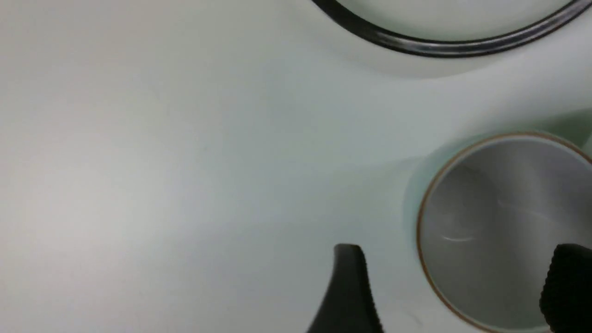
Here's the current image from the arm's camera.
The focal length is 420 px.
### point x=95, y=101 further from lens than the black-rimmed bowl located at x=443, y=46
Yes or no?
Yes.

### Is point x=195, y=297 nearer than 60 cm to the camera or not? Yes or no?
Yes.

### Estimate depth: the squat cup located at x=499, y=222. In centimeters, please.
21.4 cm.

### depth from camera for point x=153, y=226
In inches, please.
9.1 in.

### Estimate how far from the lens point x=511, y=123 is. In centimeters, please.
21.7 cm.

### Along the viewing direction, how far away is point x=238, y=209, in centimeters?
22.7 cm.

